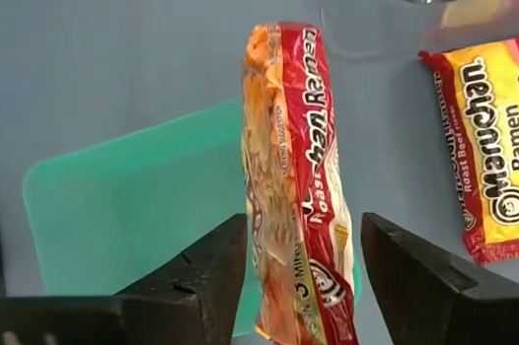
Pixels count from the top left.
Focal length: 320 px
Project the fingertip-to-orange-red Maruchan packet at (x=516, y=85) vector onto the approach axis: how long is it? Answer: approximately 3.6 in
The orange-red Maruchan packet at (x=516, y=85): lateral and vertical shift needed to align the TCP? Answer: right by 4.9 in, up by 1.6 in
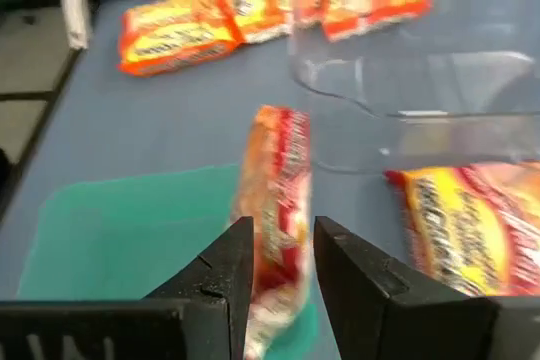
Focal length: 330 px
Project the fingertip-to-orange-red Maruchan packet at (x=492, y=224) vector onto the approach axis: how long is it? Answer: approximately 3.8 in
